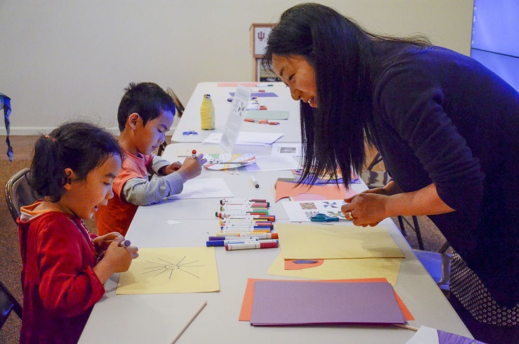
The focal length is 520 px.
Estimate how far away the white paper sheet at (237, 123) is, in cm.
221.7
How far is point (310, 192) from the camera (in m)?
1.820
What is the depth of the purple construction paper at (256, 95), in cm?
359.4
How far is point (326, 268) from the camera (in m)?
1.265
